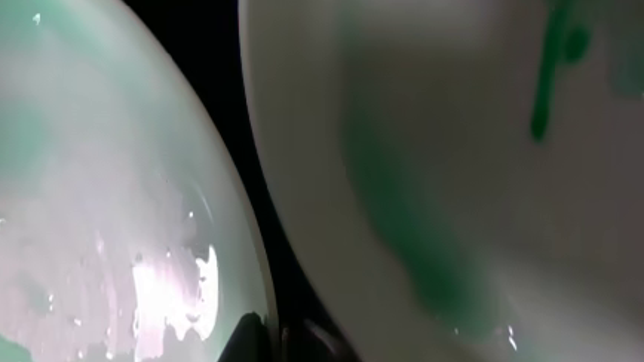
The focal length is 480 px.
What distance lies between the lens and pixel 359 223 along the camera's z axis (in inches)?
3.60

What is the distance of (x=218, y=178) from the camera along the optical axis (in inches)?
3.61

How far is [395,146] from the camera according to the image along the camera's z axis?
0.296ft

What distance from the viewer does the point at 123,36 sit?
0.087 m

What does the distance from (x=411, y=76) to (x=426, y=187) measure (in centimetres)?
2.1

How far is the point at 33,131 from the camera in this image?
96 mm

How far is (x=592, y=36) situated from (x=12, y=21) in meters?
0.107

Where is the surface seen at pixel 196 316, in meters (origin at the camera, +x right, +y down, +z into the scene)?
(-0.026, 0.029, 0.099)

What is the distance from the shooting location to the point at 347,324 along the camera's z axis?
90 millimetres

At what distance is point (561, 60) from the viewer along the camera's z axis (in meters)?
0.086

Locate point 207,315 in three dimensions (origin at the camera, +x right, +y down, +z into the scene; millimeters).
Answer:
(-24, 28, 99)

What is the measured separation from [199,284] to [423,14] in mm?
67

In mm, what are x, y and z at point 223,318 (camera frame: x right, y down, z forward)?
(-20, 28, 98)

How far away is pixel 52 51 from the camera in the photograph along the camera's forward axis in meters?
0.091

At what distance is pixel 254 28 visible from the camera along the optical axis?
0.257 feet

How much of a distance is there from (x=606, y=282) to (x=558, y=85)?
38 millimetres
